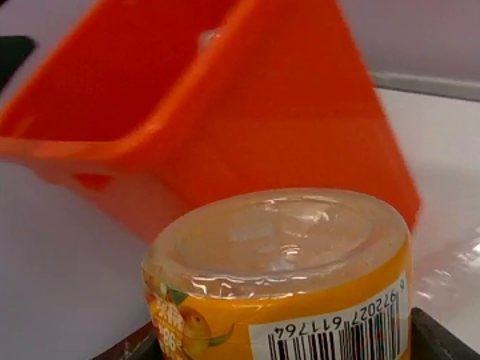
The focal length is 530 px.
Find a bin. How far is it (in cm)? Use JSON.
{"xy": [210, 82], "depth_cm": 35.7}
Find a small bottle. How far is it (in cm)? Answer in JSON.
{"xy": [278, 291], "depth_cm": 9.7}
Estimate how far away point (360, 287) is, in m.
0.10
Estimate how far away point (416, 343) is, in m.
0.12
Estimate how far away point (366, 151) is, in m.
0.55
